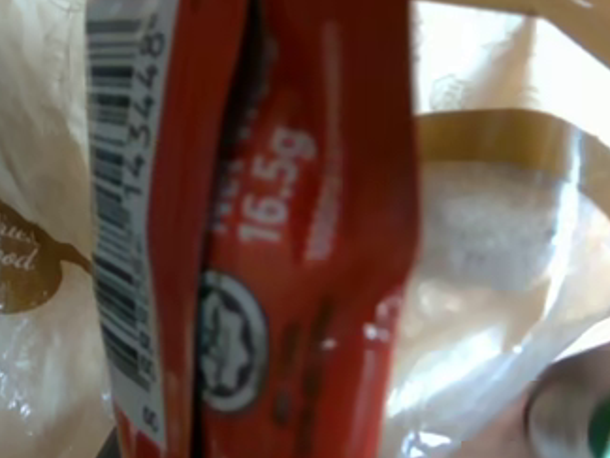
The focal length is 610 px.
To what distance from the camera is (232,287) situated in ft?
0.20

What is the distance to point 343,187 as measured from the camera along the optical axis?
0.199 feet

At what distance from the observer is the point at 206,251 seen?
6.1 centimetres

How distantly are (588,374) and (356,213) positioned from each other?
1.860ft

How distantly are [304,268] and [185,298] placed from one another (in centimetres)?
1.3

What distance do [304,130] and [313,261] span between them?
0.042ft

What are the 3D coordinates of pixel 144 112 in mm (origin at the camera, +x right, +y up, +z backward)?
(-17, 12, -63)

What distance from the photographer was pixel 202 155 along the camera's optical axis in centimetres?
6.0

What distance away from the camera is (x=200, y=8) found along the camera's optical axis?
0.197 ft

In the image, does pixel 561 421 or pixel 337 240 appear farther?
pixel 561 421

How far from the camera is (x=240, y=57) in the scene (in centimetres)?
6.0

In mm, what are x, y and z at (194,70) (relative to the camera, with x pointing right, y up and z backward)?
(-11, 16, -60)

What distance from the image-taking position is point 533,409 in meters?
0.53

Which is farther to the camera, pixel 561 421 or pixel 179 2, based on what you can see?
pixel 561 421

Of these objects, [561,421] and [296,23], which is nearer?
[296,23]

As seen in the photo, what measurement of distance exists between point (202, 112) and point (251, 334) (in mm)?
23

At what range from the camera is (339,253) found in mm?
61

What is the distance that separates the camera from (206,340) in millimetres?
61

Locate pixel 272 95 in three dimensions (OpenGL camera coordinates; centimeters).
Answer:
(-0.3, 1.3, -6.0)
